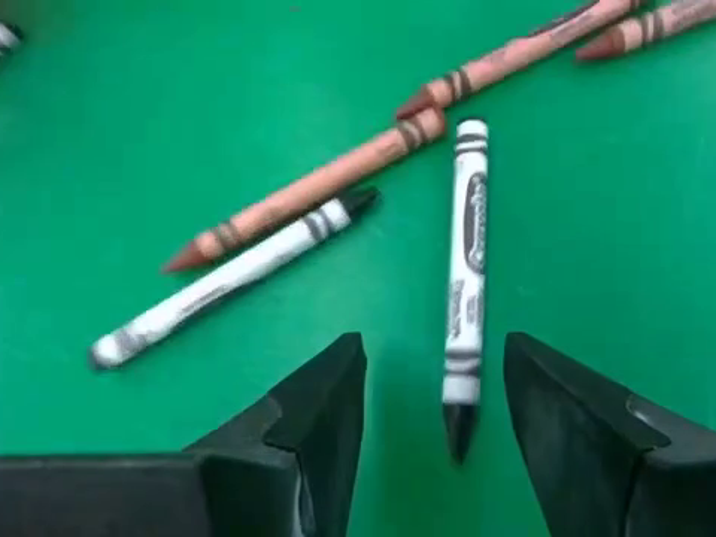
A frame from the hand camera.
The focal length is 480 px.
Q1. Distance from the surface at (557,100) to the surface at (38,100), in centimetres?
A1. Approximately 17.1 cm

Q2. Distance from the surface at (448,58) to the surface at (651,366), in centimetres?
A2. Approximately 10.3 cm

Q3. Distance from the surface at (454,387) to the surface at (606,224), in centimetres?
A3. Approximately 5.7 cm

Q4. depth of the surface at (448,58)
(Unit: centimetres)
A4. Approximately 14.6 cm

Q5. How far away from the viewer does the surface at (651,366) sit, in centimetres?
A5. Approximately 10.4 cm

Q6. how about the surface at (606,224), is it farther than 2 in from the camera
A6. Yes

